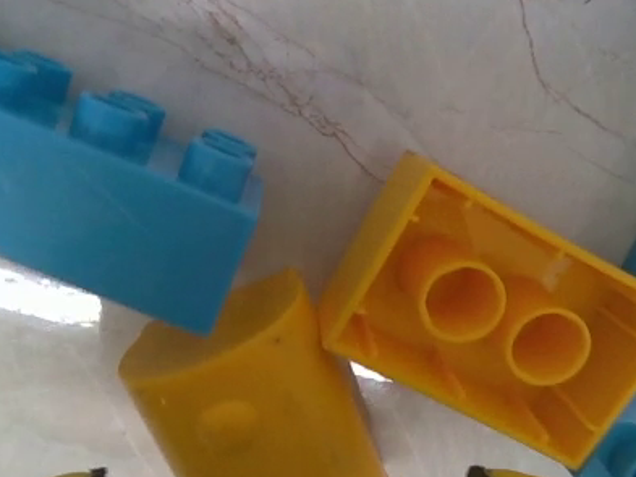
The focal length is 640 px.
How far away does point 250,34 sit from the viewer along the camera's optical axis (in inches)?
4.20

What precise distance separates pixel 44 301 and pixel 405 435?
0.076m

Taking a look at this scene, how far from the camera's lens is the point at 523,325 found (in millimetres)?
108

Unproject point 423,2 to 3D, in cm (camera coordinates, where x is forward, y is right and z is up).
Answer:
(10.7, 1.7, 3.9)

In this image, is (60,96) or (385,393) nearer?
(60,96)

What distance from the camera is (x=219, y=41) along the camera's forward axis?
10.6 cm

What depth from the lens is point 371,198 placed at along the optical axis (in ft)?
0.377

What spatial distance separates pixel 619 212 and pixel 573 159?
0.53 inches

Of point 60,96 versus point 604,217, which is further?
point 604,217

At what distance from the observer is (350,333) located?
0.329ft

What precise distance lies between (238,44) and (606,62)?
0.062 metres

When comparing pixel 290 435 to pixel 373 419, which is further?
pixel 373 419

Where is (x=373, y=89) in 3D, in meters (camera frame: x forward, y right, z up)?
(0.110, 0.009, 0.025)

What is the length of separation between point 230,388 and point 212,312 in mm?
13

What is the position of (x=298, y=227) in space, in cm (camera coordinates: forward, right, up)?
(11.6, -0.4, 0.2)

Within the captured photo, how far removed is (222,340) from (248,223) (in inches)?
0.88

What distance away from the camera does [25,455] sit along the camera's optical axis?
0.124m

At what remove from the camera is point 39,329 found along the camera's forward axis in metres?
0.117

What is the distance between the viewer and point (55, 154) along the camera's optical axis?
0.079m

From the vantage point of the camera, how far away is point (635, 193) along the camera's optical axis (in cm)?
11.8

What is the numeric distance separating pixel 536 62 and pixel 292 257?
5.4 centimetres
